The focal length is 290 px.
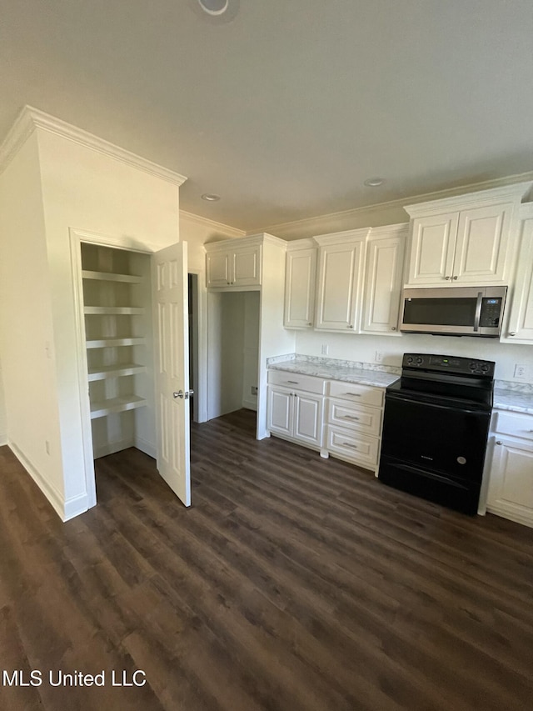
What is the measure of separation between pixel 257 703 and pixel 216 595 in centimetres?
51

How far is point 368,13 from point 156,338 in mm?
2359

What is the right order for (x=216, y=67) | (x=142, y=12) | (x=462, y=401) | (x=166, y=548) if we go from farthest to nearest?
(x=462, y=401), (x=166, y=548), (x=216, y=67), (x=142, y=12)

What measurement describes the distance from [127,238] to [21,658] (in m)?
2.52

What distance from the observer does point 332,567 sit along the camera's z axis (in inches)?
72.7

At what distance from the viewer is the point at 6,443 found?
127 inches

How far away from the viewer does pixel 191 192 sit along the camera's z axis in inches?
116

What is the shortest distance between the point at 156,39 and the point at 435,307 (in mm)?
2606

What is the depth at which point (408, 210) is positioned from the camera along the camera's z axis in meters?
2.63

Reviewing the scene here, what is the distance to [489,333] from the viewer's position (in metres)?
2.41

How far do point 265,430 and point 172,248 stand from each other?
7.83ft

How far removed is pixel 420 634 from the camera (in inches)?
58.1

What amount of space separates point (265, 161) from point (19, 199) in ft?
6.17

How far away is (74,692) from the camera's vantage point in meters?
1.22

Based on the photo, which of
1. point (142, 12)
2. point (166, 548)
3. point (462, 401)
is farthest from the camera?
point (462, 401)

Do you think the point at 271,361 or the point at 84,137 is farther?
the point at 271,361

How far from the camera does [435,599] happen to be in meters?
1.66

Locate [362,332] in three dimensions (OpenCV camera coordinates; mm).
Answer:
(1039, -252, 3141)

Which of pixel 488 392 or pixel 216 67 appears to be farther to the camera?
pixel 488 392

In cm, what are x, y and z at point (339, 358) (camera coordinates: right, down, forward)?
(91, 4, 363)

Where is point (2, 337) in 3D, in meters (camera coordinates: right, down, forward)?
(-2.68, -0.18, 2.95)

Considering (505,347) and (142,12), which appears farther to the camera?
(505,347)

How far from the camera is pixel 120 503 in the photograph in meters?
2.38
